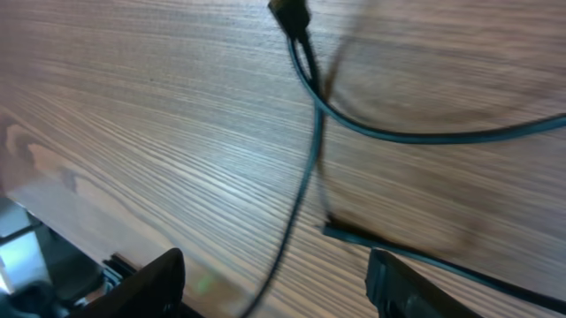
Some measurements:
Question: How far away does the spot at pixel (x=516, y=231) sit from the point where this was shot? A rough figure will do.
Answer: 15 cm

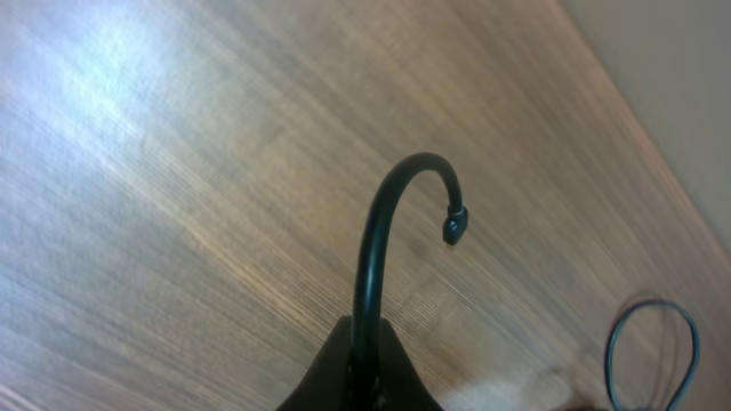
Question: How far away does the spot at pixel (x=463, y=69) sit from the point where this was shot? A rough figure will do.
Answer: 32 cm

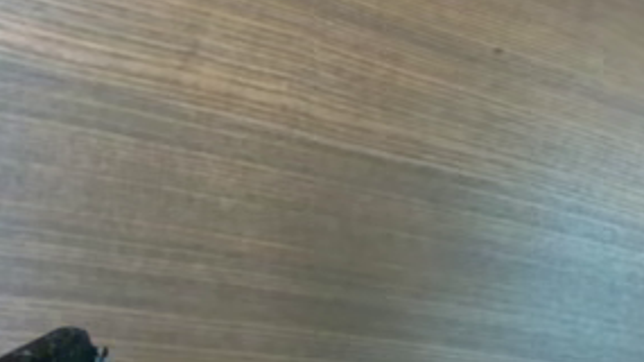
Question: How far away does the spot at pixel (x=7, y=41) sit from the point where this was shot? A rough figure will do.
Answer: 28 cm

